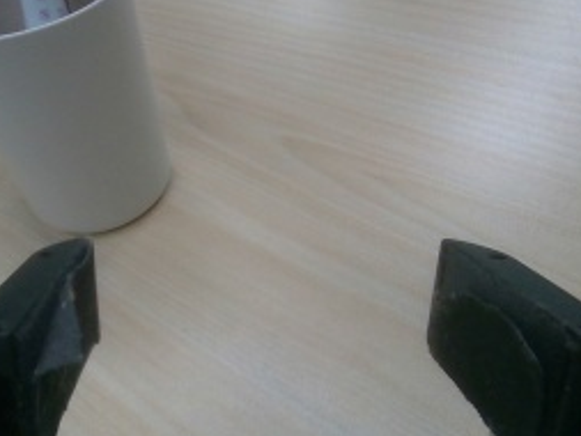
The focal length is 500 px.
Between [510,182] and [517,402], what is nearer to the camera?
[517,402]

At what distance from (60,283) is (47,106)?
4.55 inches

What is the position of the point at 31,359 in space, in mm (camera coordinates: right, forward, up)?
(-36, 65, -20)

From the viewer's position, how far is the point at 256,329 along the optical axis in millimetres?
185

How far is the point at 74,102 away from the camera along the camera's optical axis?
0.172 m

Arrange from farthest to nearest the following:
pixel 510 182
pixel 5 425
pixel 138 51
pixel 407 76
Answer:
pixel 407 76, pixel 510 182, pixel 138 51, pixel 5 425

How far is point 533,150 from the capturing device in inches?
9.78

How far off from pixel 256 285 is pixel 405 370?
6.3 cm

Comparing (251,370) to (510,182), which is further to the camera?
(510,182)

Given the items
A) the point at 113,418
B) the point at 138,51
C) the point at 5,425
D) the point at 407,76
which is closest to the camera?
the point at 5,425

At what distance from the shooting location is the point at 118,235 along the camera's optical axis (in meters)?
0.218

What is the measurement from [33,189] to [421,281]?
16.3 centimetres

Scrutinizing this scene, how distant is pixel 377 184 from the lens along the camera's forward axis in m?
0.236

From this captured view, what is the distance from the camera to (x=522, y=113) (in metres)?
0.267

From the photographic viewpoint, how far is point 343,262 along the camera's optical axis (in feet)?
0.675

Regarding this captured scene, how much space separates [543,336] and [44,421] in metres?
0.072

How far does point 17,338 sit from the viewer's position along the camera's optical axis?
0.201 ft

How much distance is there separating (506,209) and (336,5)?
0.673 feet

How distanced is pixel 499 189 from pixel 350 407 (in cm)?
12.1

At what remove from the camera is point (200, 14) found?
0.358 metres

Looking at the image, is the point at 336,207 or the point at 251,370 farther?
the point at 336,207

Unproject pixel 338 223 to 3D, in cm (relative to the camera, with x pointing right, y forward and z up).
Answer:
(2.0, 22.0, -0.3)

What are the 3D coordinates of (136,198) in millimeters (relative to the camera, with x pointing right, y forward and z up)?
(-69, 216, 9)
